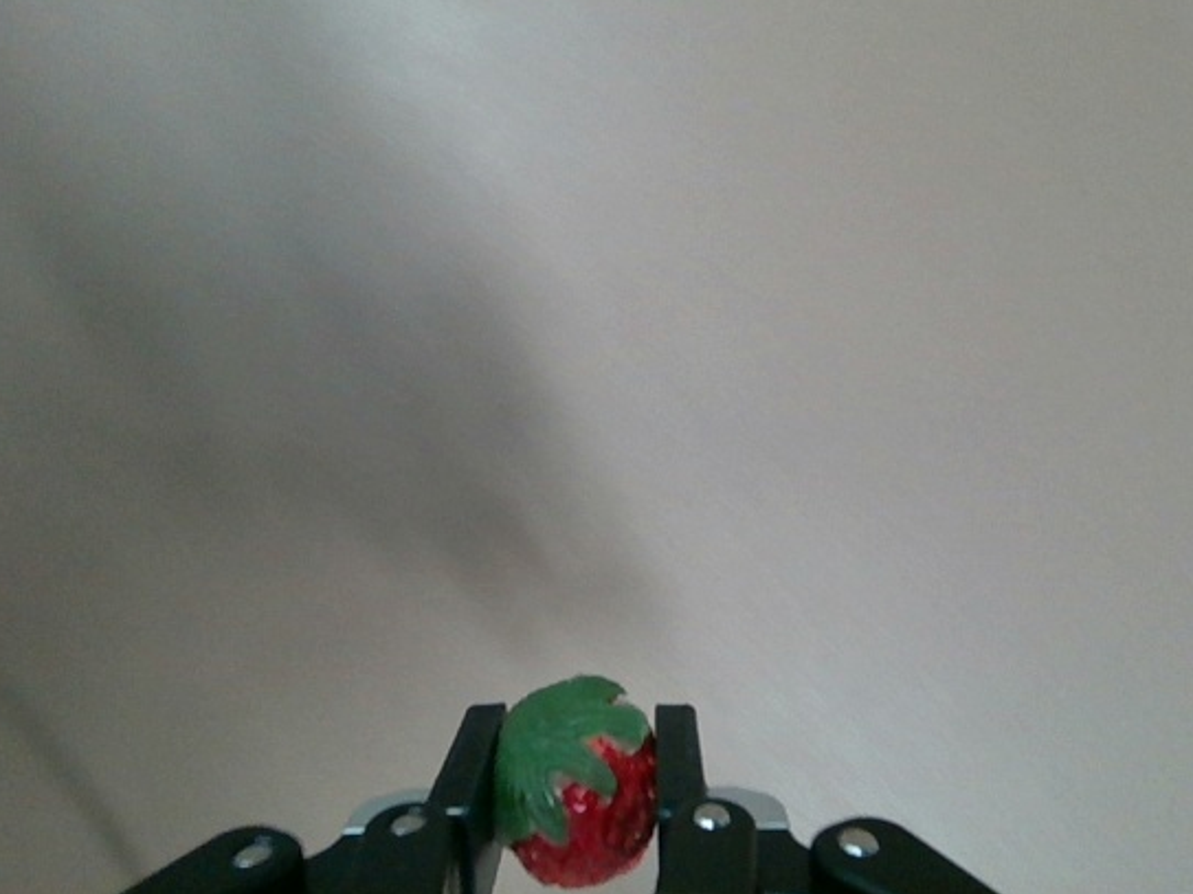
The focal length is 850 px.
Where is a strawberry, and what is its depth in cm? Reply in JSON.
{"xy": [576, 752], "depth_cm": 13.5}
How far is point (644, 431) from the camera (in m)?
0.242
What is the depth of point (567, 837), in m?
0.133
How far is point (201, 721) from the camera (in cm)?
23.0
